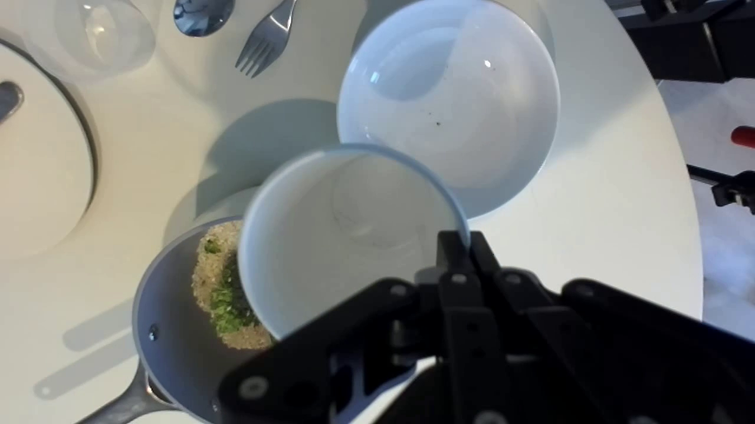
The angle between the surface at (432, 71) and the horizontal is 9 degrees.
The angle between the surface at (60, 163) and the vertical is 89 degrees.
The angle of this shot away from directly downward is 19 degrees.
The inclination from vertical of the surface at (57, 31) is 90 degrees.
